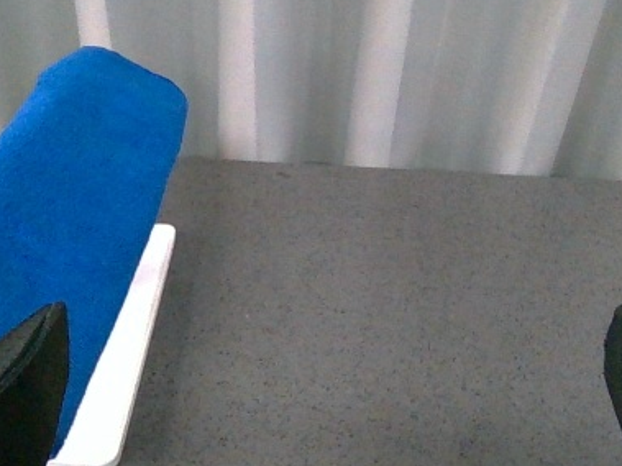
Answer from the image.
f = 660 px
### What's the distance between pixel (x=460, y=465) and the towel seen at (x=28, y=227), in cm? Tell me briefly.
The distance separating pixel (x=460, y=465) and the towel seen at (x=28, y=227) is roughly 28.7 cm.

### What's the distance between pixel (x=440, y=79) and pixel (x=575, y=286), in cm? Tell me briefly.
The distance separating pixel (x=440, y=79) and pixel (x=575, y=286) is roughly 23.6 cm.

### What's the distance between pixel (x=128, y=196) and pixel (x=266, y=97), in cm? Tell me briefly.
The distance separating pixel (x=128, y=196) and pixel (x=266, y=97) is roughly 28.5 cm.

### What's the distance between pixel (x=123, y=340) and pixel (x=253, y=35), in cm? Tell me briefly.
The distance separating pixel (x=123, y=340) and pixel (x=253, y=35) is roughly 31.4 cm.

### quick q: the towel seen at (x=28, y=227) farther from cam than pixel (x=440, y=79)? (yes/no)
no

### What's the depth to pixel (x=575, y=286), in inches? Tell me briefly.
Along the camera's viewing axis, pixel (x=575, y=286) is 22.3 in out.

